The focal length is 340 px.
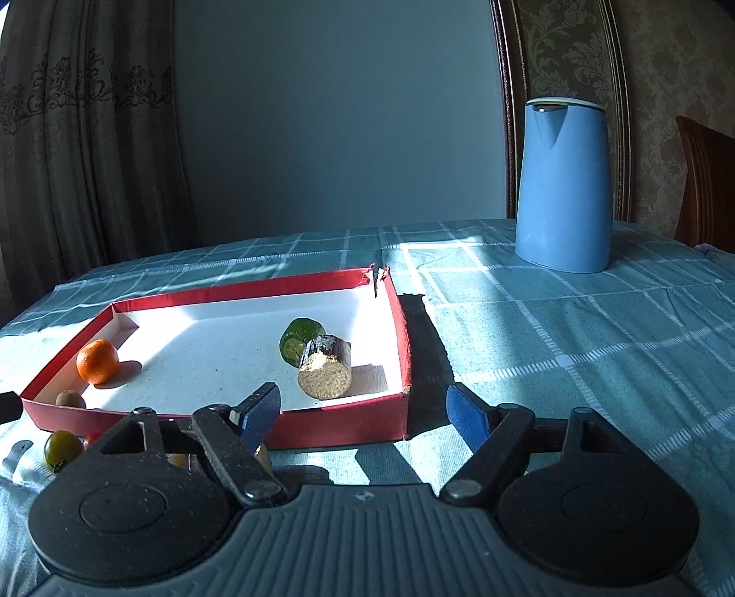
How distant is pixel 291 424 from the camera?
0.554ft

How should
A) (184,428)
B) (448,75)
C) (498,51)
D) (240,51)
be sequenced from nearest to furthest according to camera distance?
(184,428) → (498,51) → (448,75) → (240,51)

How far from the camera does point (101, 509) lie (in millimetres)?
40

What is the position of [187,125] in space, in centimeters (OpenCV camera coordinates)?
(-71.8, -73.5, 112.5)

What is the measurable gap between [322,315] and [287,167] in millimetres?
970

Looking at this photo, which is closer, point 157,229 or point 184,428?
point 184,428

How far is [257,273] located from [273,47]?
1.015m

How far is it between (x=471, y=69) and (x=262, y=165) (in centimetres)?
79.2

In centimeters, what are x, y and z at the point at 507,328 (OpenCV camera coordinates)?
(12.2, 1.8, 27.6)

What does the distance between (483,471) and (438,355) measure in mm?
193

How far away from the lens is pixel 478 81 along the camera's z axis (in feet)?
2.768

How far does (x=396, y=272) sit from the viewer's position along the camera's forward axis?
0.417 metres

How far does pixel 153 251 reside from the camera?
1136mm

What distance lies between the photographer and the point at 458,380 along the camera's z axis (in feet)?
0.735

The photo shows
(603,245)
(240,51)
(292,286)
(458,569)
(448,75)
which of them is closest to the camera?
(458,569)

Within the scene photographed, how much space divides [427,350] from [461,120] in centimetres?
92.8

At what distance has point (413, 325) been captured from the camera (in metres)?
0.298

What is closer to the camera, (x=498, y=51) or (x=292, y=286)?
(x=292, y=286)

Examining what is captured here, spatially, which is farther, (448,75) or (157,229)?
(157,229)

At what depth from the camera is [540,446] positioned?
0.276ft

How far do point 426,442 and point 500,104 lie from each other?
103.7cm

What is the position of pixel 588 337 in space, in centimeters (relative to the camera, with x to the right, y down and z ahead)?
(19.0, 2.7, 24.6)

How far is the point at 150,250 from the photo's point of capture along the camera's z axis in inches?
44.29
